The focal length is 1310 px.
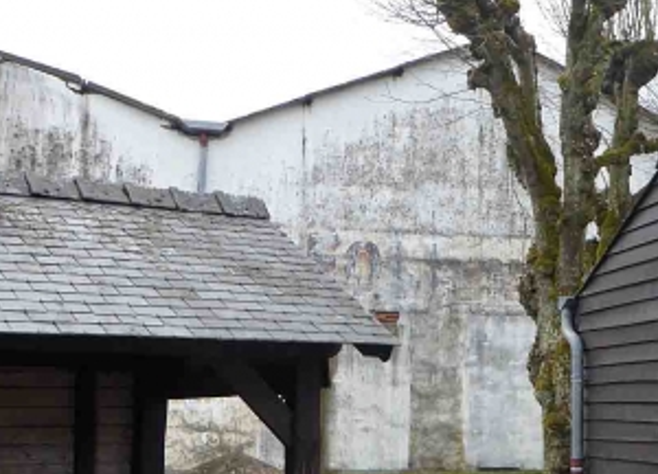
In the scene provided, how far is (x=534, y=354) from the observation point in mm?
10864

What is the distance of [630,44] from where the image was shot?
11.3 meters

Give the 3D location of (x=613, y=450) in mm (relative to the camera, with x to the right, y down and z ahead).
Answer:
(2007, 1511, 9174)

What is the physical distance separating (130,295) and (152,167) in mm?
11160

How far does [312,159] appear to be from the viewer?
59.1 ft

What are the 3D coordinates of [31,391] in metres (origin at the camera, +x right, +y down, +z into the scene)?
(-1.82, 0.95, 8.02)

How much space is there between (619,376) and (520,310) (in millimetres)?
9526

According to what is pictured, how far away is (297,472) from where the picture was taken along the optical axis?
262 inches

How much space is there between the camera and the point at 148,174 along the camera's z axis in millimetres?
17401

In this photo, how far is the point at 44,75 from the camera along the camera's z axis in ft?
56.6

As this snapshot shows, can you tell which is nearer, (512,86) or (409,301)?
(512,86)

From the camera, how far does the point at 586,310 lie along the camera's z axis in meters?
9.73

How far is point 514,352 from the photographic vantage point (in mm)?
18719

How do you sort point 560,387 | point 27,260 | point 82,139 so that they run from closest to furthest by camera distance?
point 27,260
point 560,387
point 82,139

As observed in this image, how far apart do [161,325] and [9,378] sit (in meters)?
2.13

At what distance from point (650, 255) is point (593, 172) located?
7.35 ft

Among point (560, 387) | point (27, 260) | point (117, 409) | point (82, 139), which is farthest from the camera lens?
point (82, 139)

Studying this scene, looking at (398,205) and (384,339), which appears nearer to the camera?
(384,339)

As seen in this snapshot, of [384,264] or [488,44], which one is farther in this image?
[384,264]

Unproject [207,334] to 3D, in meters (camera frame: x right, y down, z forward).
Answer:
(-0.58, 0.46, 6.20)

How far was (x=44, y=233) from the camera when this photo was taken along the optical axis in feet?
22.9

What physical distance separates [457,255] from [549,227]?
25.0 feet

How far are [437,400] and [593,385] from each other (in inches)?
349
